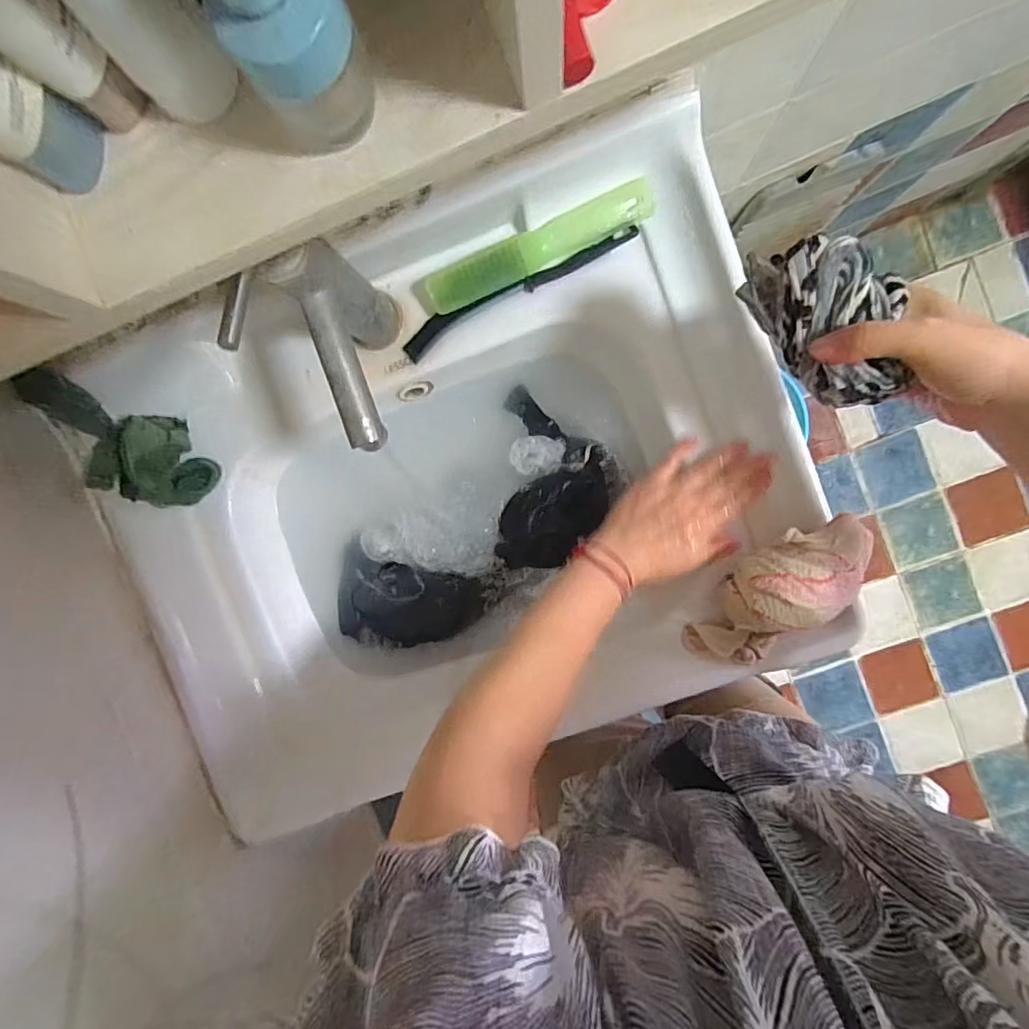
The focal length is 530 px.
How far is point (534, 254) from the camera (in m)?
0.454
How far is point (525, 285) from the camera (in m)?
0.469
